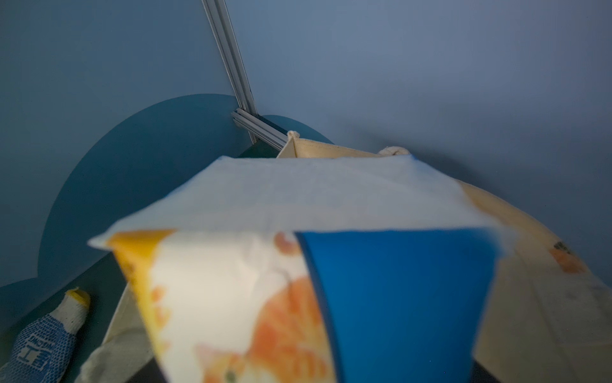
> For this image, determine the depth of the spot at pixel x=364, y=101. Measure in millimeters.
357
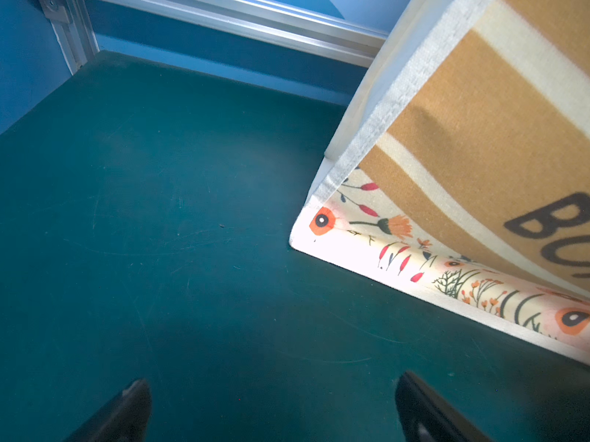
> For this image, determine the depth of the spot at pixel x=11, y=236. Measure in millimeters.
149
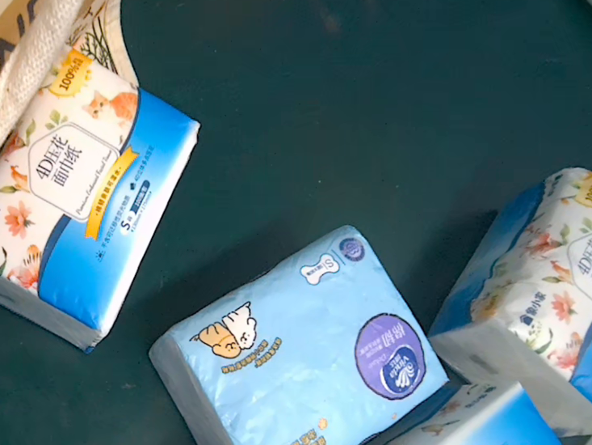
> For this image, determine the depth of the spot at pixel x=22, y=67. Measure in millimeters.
191
